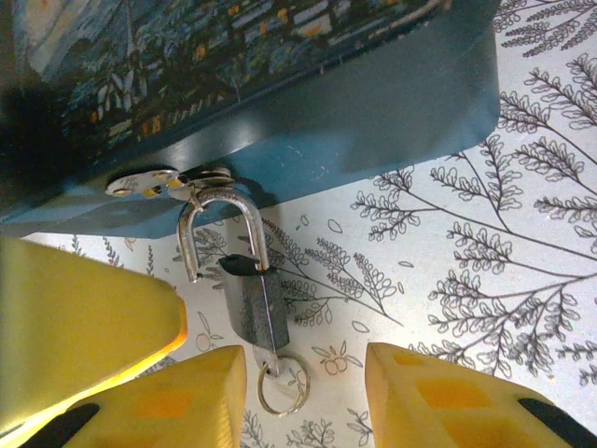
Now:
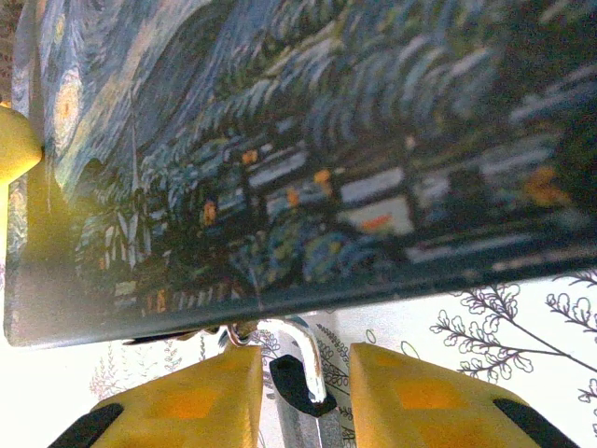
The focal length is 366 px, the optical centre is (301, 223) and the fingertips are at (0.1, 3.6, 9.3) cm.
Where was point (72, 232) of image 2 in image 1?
[56, 104]
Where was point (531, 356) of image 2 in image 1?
[419, 213]
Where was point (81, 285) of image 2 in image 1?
[69, 141]
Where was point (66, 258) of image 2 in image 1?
[50, 126]
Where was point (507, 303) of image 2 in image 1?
[405, 179]
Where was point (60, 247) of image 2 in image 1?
[40, 120]
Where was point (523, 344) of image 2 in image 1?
[414, 206]
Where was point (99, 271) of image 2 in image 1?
[90, 124]
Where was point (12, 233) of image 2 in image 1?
out of view
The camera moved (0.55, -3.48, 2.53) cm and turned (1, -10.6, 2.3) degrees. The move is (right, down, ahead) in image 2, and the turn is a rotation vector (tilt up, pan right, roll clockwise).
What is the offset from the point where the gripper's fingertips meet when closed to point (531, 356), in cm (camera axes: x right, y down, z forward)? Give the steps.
In image 1: (419, 213)
Lens distortion: small
With the camera's turn undone = (419, 213) rotated by (-1, 10.6, -2.3) degrees = (499, 212)
Parallax in y = 212 − 356 = -144 px
Pixels from centre = 212 − 223 = -11 px
Depth = (focal length × move down − pixels from centre × move ahead) ÷ parallax = (366 × (-3.48) − (-11) × 2.53) ÷ (-144) = (-1273.68 − (-27.83)) ÷ (-144) = -1245.85 ÷ (-144) = 8.7 cm
Right of the camera = (x − centre x) × depth ÷ focal length = (531 − 301) × 8.7 ÷ 366 = 5.5 cm
Down from the camera = (y − centre y) × depth ÷ focal length = (356 − 223) × 8.7 ÷ 366 = 3.2 cm
From the fingertips = (right, down, depth) − fingertips = (5.5, 3.2, 8.7) − (0.1, 3.6, 9.3) = (5.4, -0.4, -0.6) cm
Between the fingers? no
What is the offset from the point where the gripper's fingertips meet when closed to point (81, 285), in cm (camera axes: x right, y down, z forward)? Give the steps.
In image 1: (69, 141)
Lens distortion: small
With the camera's turn undone = (69, 141) rotated by (-1, 10.6, -2.3) degrees = (153, 162)
Parallax in y = 162 − 285 = -123 px
Pixels from centre = 162 − 223 = -61 px
Depth = (focal length × move down − pixels from centre × move ahead) ÷ parallax = (366 × (-3.48) − (-61) × 2.53) ÷ (-123) = (-1273.68 − (-154.33)) ÷ (-123) = -1119.35 ÷ (-123) = 9.1 cm
Right of the camera = (x − centre x) × depth ÷ focal length = (81 − 301) × 9.1 ÷ 366 = -5.5 cm
Down from the camera = (y − centre y) × depth ÷ focal length = (285 − 223) × 9.1 ÷ 366 = 1.5 cm
From the fingertips = (right, down, depth) − fingertips = (-5.5, 1.5, 9.1) − (0.1, 3.6, 9.3) = (-5.6, -2.1, -0.2) cm
Between the fingers? no
